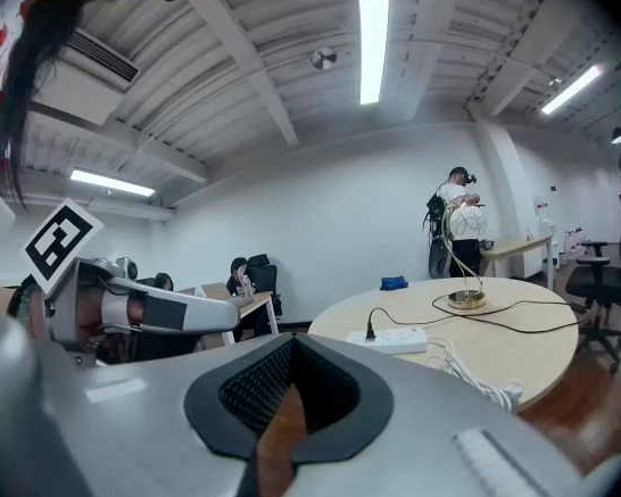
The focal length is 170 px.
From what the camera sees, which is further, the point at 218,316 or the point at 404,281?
the point at 404,281

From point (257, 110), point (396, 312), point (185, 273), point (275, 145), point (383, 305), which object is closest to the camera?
point (396, 312)

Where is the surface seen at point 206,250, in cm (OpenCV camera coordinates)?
(-162.7, 2.6, 241.0)

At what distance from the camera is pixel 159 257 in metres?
2.630

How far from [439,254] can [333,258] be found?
1.149 m

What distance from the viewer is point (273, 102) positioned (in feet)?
4.740

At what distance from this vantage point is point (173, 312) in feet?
0.290

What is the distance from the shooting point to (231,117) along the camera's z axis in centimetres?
160.9

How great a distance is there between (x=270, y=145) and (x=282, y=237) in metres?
1.331

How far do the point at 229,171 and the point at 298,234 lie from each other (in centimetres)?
145.4

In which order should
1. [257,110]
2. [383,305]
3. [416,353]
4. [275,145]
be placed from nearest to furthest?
[416,353], [383,305], [257,110], [275,145]

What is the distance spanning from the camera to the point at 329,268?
2095 millimetres

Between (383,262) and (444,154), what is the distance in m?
1.661

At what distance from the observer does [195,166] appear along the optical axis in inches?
81.67

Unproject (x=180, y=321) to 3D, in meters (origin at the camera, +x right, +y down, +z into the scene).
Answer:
(-0.086, 0.048, 0.090)

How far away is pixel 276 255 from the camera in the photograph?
86.85 inches

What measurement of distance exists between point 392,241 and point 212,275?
2.592 meters

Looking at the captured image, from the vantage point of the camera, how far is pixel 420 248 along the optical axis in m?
1.885

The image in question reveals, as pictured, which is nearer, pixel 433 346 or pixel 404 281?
pixel 433 346

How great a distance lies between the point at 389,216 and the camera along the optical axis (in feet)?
6.431

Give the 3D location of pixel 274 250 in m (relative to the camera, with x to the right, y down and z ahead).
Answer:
(-0.470, 0.028, 2.212)

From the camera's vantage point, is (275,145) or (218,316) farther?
(275,145)

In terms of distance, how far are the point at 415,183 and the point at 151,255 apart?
4594 mm
